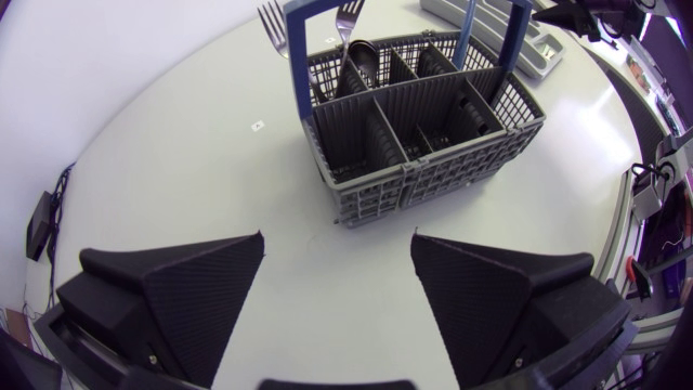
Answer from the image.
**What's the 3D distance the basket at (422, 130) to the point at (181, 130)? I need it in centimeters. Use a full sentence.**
The segment joining the basket at (422, 130) and the point at (181, 130) has a length of 38.6 cm.

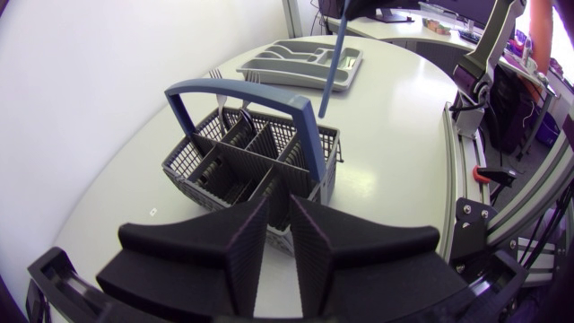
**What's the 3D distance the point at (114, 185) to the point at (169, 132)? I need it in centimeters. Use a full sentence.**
The segment joining the point at (114, 185) and the point at (169, 132) has a length of 23.9 cm.

